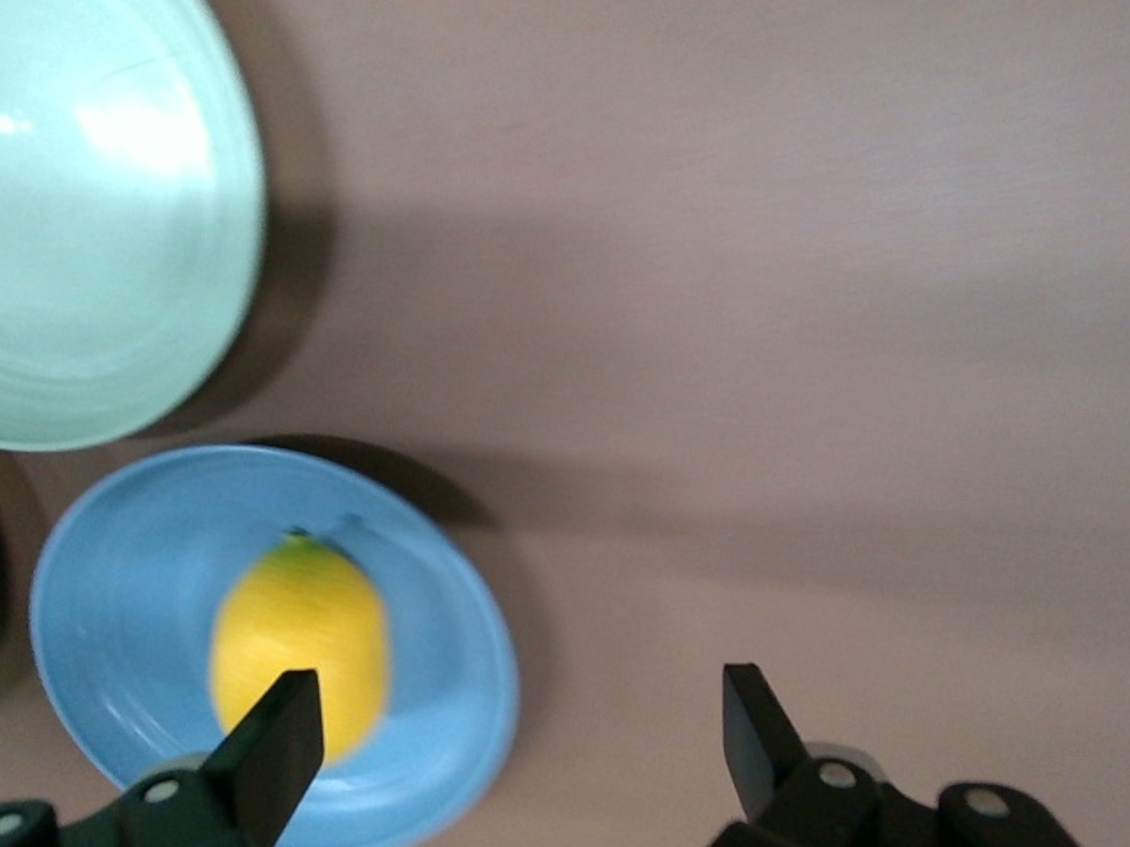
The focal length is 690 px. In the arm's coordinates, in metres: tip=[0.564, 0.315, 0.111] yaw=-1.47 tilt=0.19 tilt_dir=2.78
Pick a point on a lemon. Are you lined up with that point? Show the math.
Lemon: pixel (304, 609)
Going straight down, the gripper lands at: (563, 495)
Error right in the picture ≈ -0.089 m
Error up in the picture ≈ -0.026 m
Picture right, in the arm's axes = (cos(yaw), sin(yaw)) = (cos(-1.47), sin(-1.47)) = (0.101, -0.995)
Picture up, in the arm's axes = (-sin(yaw), cos(yaw)) = (0.995, 0.101)
Move = error right × picture right + error up × picture up = -0.089 × (0.101, -0.995) + (-0.026) × (0.995, 0.101) = (-0.035, 0.086) m
New position = tip + move = (0.564, 0.315) + (-0.035, 0.086) = (0.529, 0.401) m
Length of the move = √((-0.035)² + 0.086²) = 0.093 m
Lined up (within 0.02 m)? 0.093 ≥ 0.02, so no
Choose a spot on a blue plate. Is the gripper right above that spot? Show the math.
Blue plate: pixel (143, 560)
Going straight down, the gripper lands at: (563, 495)
Error right in the picture ≈ -0.175 m
Error up in the picture ≈ -0.028 m
Picture right, in the arm's axes = (cos(yaw), sin(yaw)) = (cos(-1.47), sin(-1.47)) = (0.101, -0.995)
Picture up, in the arm's axes = (-sin(yaw), cos(yaw)) = (0.995, 0.101)
Move = error right × picture right + error up × picture up = -0.175 × (0.101, -0.995) + (-0.028) × (0.995, 0.101) = (-0.046, 0.171) m
New position = tip + move = (0.564, 0.315) + (-0.046, 0.171) = (0.518, 0.486) m
Length of the move = √((-0.046)² + 0.171²) = 0.177 m
Lined up (within 0.02 m)? 0.177 ≥ 0.02, so no
